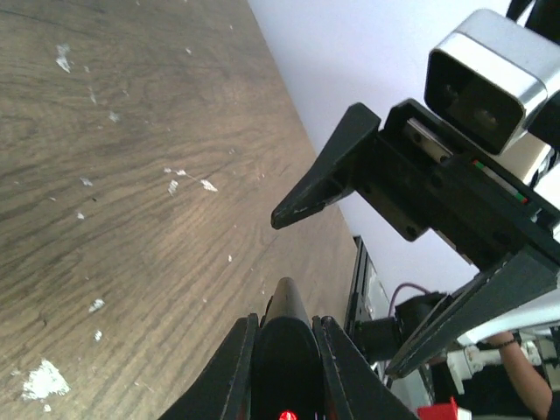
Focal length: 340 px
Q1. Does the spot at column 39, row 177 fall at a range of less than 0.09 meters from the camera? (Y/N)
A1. N

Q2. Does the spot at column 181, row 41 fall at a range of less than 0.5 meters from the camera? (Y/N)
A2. Y

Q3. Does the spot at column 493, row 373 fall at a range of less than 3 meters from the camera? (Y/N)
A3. Y

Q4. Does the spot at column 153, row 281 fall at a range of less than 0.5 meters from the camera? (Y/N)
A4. Y

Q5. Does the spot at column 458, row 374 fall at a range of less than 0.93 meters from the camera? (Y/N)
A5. N

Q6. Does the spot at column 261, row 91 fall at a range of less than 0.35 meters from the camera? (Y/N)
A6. N

